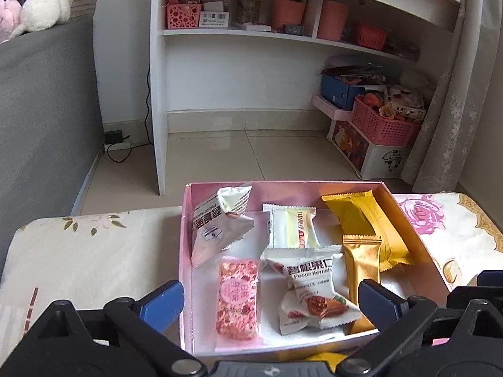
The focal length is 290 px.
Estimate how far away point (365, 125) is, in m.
0.956
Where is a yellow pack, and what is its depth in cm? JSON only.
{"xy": [366, 219], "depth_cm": 30.7}
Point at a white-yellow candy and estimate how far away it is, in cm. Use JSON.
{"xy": [292, 223], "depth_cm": 32.6}
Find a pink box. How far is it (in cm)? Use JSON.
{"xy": [189, 223], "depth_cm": 29.2}
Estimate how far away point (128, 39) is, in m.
0.761
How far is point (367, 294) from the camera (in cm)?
12.2
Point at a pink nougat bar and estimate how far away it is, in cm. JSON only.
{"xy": [237, 300], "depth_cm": 23.7}
